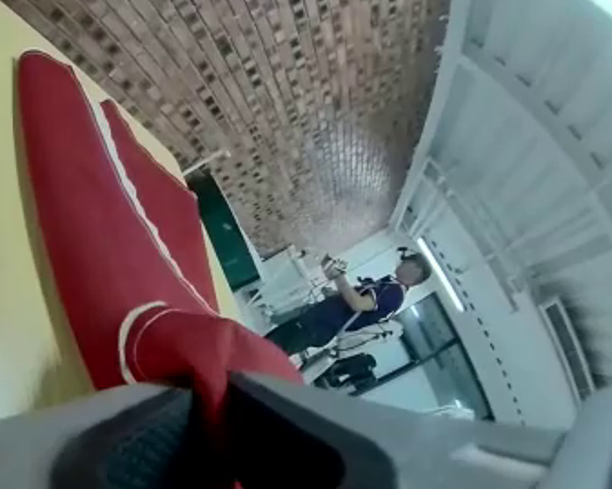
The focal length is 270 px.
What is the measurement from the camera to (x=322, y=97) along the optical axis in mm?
1551

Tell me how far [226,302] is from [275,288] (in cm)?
313.6

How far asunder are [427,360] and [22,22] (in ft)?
18.589

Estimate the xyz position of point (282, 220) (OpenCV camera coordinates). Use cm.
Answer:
(-22.4, -23.2, 270.6)

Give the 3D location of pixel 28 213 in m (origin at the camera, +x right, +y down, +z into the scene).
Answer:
(-0.151, -0.018, 0.101)

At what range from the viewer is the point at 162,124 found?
1089 mm

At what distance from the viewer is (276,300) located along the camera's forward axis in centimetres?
362.7

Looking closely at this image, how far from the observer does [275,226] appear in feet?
8.941

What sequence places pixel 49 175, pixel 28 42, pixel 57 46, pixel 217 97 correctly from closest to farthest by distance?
pixel 49 175 < pixel 28 42 < pixel 57 46 < pixel 217 97

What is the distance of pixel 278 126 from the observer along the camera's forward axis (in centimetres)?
156.5

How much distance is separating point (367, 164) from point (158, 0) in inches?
87.84

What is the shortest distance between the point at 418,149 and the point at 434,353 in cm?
353.1

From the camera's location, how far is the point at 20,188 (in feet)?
0.333

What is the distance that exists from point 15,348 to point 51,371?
0.066 ft

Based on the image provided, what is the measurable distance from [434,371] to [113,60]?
571.1cm

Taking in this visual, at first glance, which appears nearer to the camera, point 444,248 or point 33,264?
point 33,264

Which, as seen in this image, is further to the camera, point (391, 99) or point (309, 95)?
point (391, 99)

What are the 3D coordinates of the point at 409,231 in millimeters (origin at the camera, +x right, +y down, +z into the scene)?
(1829, -219, 5005)

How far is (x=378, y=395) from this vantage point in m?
4.597

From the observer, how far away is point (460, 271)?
462.9 cm

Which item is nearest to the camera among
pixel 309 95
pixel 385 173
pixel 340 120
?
pixel 309 95

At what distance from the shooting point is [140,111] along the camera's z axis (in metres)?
0.966
